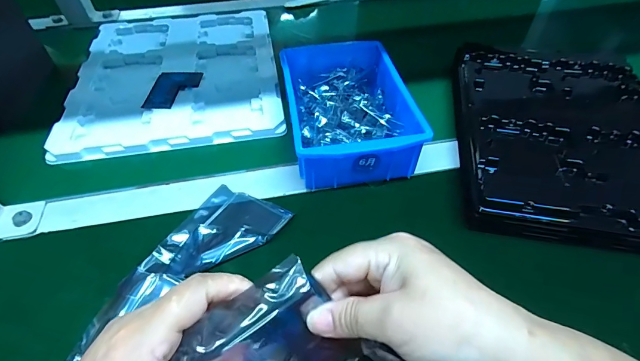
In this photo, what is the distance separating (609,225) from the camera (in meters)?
0.32

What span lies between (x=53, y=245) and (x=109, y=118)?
19.3 centimetres

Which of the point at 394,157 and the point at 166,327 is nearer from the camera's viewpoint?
the point at 166,327

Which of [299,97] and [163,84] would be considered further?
[163,84]

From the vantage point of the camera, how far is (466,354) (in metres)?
0.16

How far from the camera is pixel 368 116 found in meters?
0.40

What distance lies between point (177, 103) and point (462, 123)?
363mm

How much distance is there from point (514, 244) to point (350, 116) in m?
0.22

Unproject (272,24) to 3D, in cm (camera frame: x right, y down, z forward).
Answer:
(-9.1, -29.9, 68.3)

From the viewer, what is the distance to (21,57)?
51.8cm

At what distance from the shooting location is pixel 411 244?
0.20m

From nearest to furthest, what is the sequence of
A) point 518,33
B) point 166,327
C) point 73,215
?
point 166,327
point 73,215
point 518,33

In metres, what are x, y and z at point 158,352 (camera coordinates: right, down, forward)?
(-0.074, 0.079, 0.164)

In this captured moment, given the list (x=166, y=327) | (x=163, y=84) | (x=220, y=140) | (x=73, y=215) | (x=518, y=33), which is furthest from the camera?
(x=518, y=33)

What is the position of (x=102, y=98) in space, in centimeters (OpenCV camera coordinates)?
(-30.0, -11.3, 49.2)

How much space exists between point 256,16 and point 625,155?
57.0cm

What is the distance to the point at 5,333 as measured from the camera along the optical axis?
28.7 cm

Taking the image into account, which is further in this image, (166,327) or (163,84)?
(163,84)

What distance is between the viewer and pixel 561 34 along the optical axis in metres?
1.06

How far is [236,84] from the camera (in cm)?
50.4

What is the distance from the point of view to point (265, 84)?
0.49 metres

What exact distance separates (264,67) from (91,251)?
0.33 meters

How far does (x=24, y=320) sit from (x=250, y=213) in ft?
0.67
